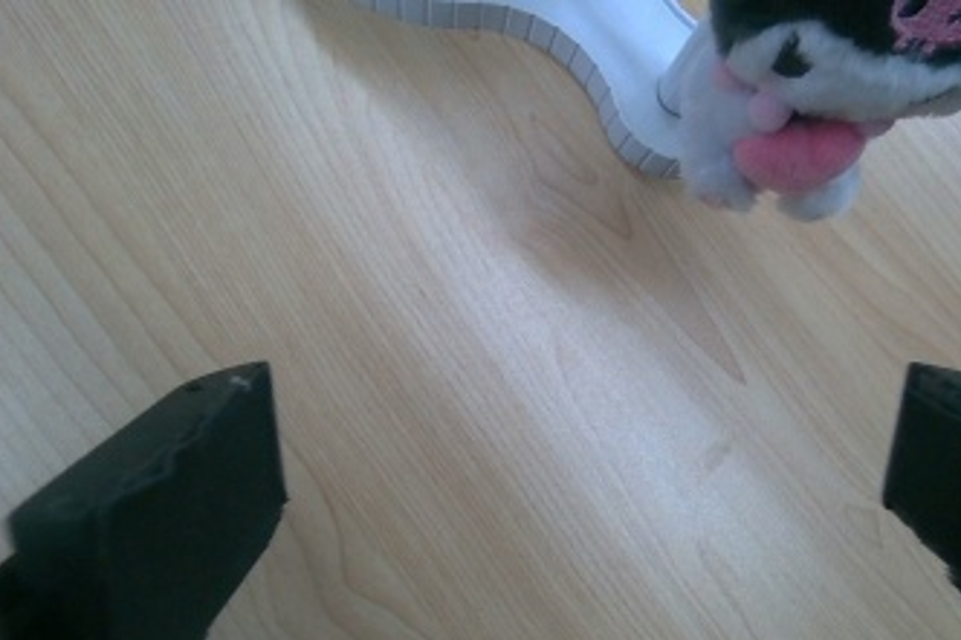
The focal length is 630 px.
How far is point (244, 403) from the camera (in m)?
0.08
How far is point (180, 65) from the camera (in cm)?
22.9
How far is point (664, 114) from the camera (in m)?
0.24
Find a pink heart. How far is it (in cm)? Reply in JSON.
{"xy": [797, 157], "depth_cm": 14.8}
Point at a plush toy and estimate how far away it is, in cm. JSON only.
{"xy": [814, 68], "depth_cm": 12.6}
